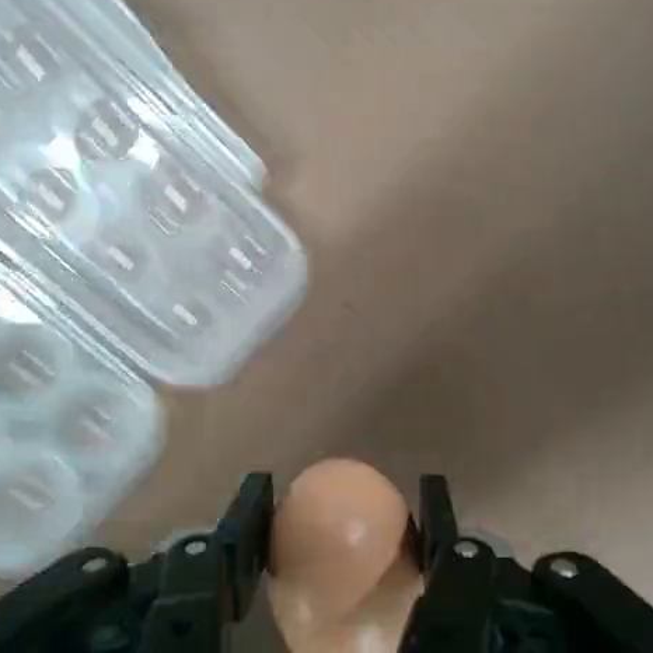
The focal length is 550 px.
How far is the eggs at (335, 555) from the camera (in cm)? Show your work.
Physical span ≈ 3.5 cm
Edges: (271, 555), (412, 555)
Span in the image = 412 − 271 = 141 px
Distance = focal length × physical span / span in the image = 550 × 3.5 / 141 = 13.7 cm
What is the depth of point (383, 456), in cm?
34.1
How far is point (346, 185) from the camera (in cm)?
30.0
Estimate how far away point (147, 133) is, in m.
0.278
